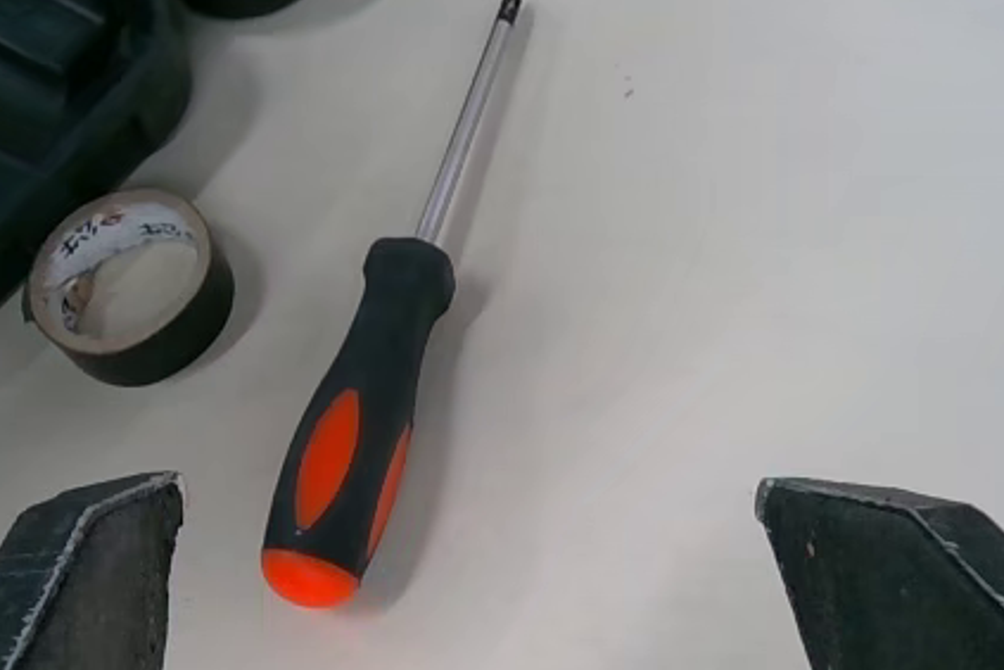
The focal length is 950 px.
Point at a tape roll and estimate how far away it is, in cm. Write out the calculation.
Location: (131, 286)
Opposite edges: (66, 353), (201, 219)
Span in the image = √((201 − 66)² + (353 − 219)²) = 190 px
Physical span ≈ 4.8 cm
Depth = focal length × physical span ÷ span in the image = 950 × 4.8 ÷ 190 = 24.0 cm
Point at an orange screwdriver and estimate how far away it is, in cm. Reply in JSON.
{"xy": [342, 469], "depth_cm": 20.1}
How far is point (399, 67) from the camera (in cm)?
25.6
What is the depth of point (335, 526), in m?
0.196
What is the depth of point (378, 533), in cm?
20.6
